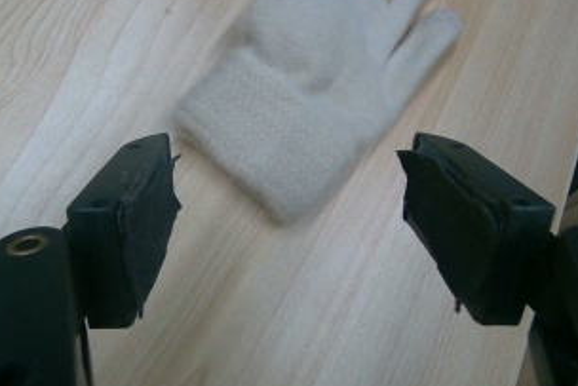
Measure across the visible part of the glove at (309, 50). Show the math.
Physical span ≈ 9.0 cm
Opposite edges: (255, 2), (392, 122)
Span in pixels = √((392 − 255)² + (122 − 2)²) = 182 px
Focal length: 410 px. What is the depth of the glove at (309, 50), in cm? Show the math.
Depth = focal length × physical span / span in pixels = 410 × 9.0 / 182 = 20.3 cm
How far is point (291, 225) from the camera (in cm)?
18.8
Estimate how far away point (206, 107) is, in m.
0.178
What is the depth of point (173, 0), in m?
0.218
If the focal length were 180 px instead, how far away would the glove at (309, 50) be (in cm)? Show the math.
Depth = focal length × physical span / span in pixels = 180 × 9.0 / 182 = 8.9 cm
